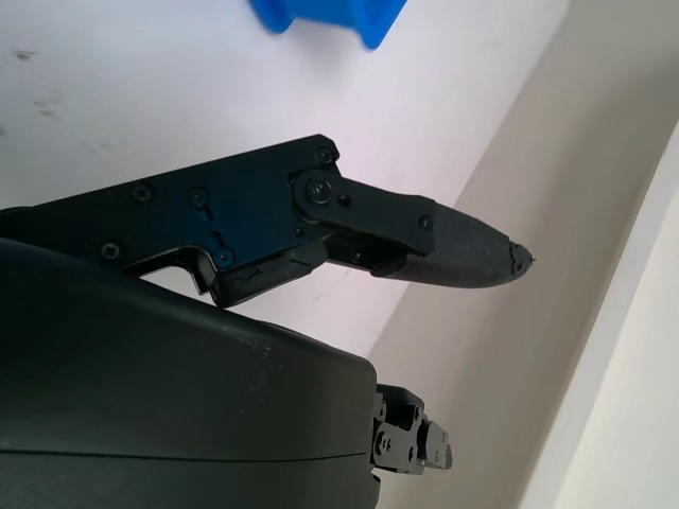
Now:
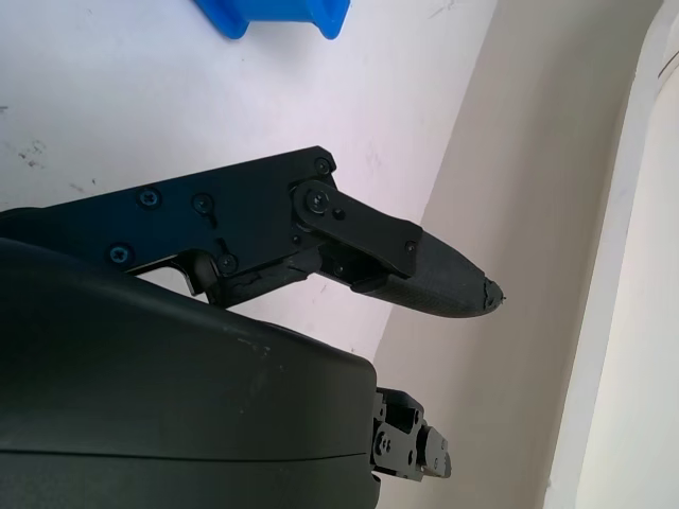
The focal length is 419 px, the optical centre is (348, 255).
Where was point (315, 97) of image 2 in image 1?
[345, 104]
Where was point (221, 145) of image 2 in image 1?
[241, 132]
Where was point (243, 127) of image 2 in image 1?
[267, 119]
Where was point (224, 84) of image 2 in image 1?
[256, 74]
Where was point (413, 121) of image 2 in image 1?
[439, 147]
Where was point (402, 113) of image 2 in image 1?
[430, 137]
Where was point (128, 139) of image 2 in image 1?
[150, 108]
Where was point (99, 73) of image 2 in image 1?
[135, 40]
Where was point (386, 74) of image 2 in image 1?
[421, 96]
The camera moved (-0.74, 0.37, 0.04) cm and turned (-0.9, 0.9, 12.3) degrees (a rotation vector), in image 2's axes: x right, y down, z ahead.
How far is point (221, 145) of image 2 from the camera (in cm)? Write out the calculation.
In image 1: (241, 132)
Lens distortion: small
Without the rotation = (241, 132) rotated by (0.9, -0.9, -12.3) degrees = (209, 151)
Shift in x = 209 − 221 = -12 px
Pixels from centre = 209 − 348 = -139 px
Depth = (focal length × move right − pixels from centre × move ahead) / shift = (419 × (-0.74) − (-139) × 0.04) / (-12) = (-310.06 − (-5.56)) / (-12) = -304.5 / (-12) = 25.4 cm
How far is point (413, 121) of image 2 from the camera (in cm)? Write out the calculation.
In image 1: (439, 147)
Lens distortion: small
Without the rotation = (439, 147) rotated by (0.9, -0.9, -12.3) degrees = (407, 124)
Shift in x = 407 − 413 = -6 px, too small to triangulate
Estimated depth ≈ 50.6 cm
